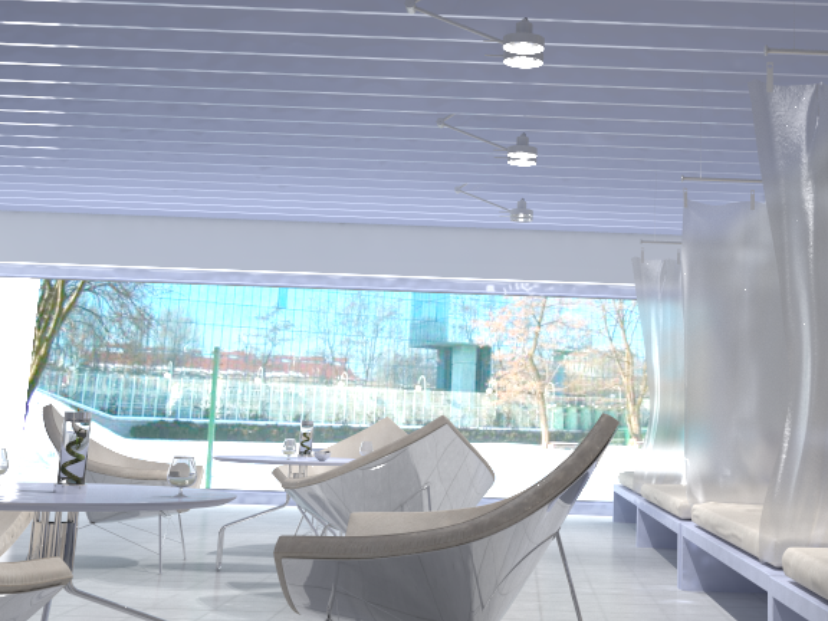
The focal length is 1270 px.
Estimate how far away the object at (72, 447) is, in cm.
298.6
